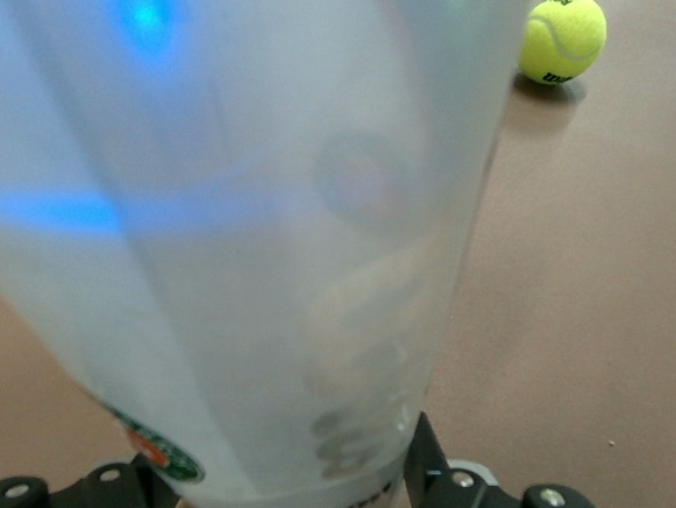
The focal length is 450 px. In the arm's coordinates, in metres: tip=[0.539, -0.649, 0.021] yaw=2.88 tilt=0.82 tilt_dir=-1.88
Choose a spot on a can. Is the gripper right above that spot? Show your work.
Can: at (267, 260)
Where the gripper would land: (300, 470)
Error right in the image ~ -0.003 m
Error up in the image ~ -0.024 m (measured in the arm's xy plane; from this camera angle, the point appears above the landing spot)
Image right, in the arm's axes = (cos(yaw), sin(yaw)) = (cos(2.88), sin(2.88)) = (-0.966, 0.259)
Image up, in the arm's axes = (-sin(yaw), cos(yaw)) = (-0.259, -0.966)
Move = error right * image right + error up * image up = -0.003 * (-0.966, 0.259) + (-0.024) * (-0.259, -0.966) = (0.009, 0.022) m
New position = tip + move = (0.539, -0.649) + (0.009, 0.022) = (0.548, -0.627) m
Length of the move = sqrt(0.009**2 + 0.022**2) = 0.024 m
Lined up (within 0.02 m)? 0.024 >= 0.02, so no
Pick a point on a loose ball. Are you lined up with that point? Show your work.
Loose ball: at (563, 37)
Where the gripper would land: (300, 470)
Error right in the image ~ 0.198 m
Error up in the image ~ 0.309 m
Image right, in the arm's axes = (cos(yaw), sin(yaw)) = (cos(2.88), sin(2.88)) = (-0.966, 0.259)
Image up, in the arm's axes = (-sin(yaw), cos(yaw)) = (-0.259, -0.966)
Move = error right * image right + error up * image up = 0.198 * (-0.966, 0.259) + 0.309 * (-0.259, -0.966) = (-0.271, -0.247) m
New position = tip + move = (0.539, -0.649) + (-0.271, -0.247) = (0.268, -0.896) m
Length of the move = sqrt((-0.271)**2 + (-0.247)**2) = 0.367 m
Lined up (within 0.02 m)? 0.367 >= 0.02, so no
